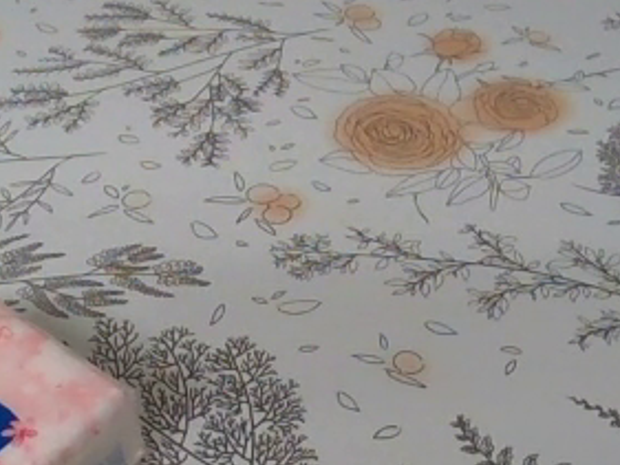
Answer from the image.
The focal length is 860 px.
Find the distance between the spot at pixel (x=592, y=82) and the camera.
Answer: 30.5 centimeters
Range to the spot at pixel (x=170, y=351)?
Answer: 21.2 centimeters
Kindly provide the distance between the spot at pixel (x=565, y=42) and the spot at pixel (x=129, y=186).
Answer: 16.6 centimeters
